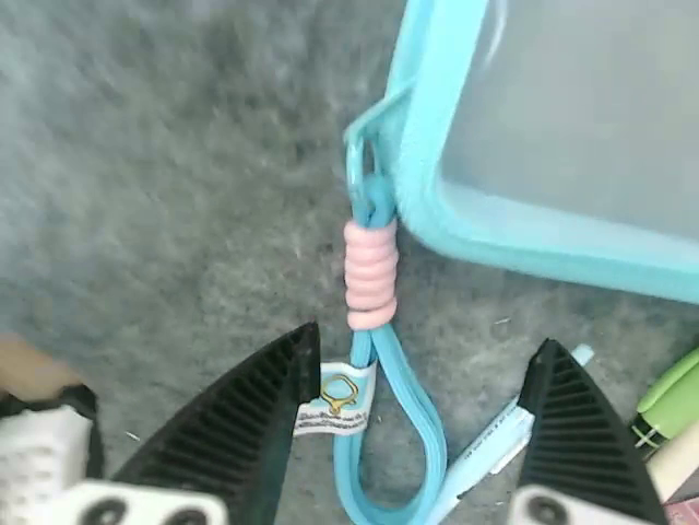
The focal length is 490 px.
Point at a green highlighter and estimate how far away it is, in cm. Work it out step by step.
Pixel: (671, 399)
Endpoints: (655, 382), (689, 424)
Size in pixels = sqrt((689 - 655)**2 + (424 - 382)**2) = 54 px
Actual size ~ 1.8 cm
Depth = focal length * actual size / size in pixels = 490 * 1.8 / 54 = 16.3 cm
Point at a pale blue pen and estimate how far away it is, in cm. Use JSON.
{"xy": [492, 436], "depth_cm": 17.8}
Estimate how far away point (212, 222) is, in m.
0.153
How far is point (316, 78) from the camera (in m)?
0.137
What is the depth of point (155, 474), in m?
0.081
